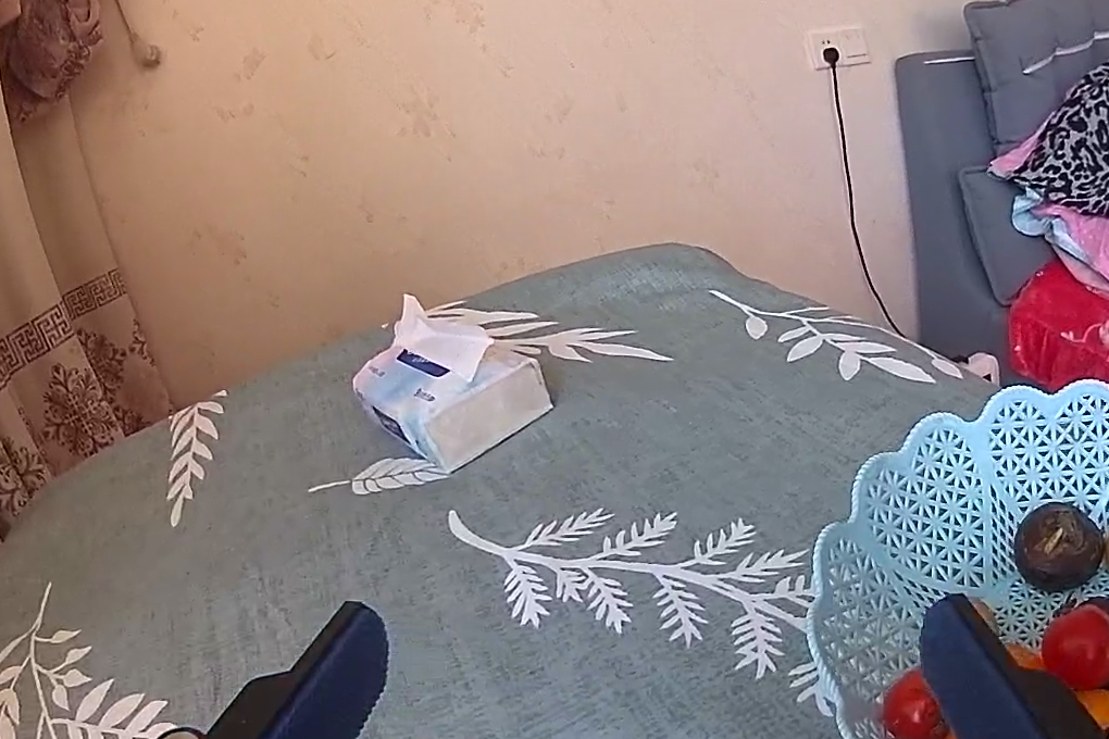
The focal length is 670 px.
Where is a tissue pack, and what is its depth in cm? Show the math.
Position in the image: (451, 390)
Edge pixels: (415, 451), (489, 336)
Span in the image = sqrt((489 - 415)^2 + (451 - 336)^2) = 137 px
True span ≈ 8.7 cm
Depth = focal length * true span / span in the image = 670 * 8.7 / 137 = 42.5 cm
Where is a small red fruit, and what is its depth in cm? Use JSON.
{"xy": [910, 710], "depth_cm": 18.1}
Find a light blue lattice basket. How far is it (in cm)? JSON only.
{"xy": [934, 518], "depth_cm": 26.7}
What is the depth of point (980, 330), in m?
1.51
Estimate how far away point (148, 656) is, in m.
0.30
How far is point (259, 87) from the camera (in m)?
0.92
